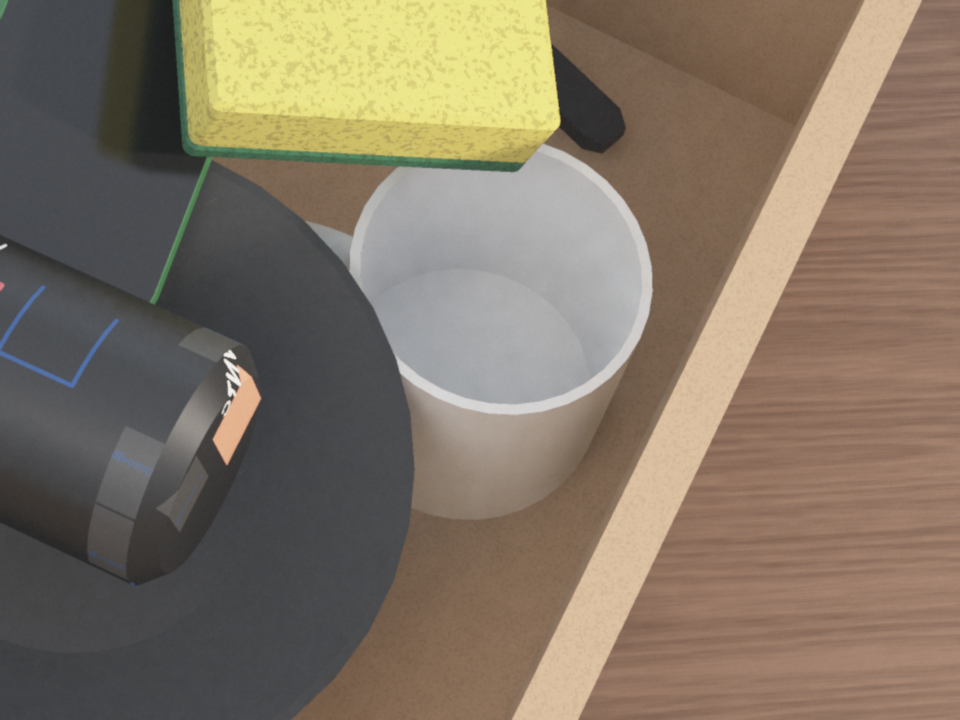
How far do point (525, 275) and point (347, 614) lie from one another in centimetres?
16.6

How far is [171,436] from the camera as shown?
1.926 ft

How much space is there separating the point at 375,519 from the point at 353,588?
20 millimetres

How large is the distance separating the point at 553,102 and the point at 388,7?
5.2cm

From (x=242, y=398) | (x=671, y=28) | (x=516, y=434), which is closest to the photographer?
(x=242, y=398)

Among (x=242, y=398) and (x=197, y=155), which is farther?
(x=197, y=155)

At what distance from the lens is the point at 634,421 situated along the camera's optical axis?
798 millimetres

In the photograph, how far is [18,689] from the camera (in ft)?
2.16

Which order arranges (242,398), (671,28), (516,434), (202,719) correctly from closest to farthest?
(242,398) → (202,719) → (516,434) → (671,28)

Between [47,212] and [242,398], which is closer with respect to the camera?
[242,398]

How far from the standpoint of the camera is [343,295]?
2.290 feet

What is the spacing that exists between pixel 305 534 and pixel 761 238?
0.501 ft

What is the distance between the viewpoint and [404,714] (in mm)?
753

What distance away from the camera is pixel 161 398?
1.936ft

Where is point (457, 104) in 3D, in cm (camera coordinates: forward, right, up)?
(66.7, -0.6, 6.8)

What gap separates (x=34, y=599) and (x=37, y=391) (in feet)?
0.33

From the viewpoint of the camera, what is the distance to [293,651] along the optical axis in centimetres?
67.2

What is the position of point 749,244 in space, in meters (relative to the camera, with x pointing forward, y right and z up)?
(0.639, 0.069, 0.030)

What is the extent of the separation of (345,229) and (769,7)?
0.15m

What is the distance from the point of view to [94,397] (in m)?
0.59

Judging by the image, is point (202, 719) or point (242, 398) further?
point (202, 719)

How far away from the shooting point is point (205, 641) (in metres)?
0.68

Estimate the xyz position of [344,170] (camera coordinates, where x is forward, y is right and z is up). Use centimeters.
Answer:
(82.0, -4.5, 6.2)
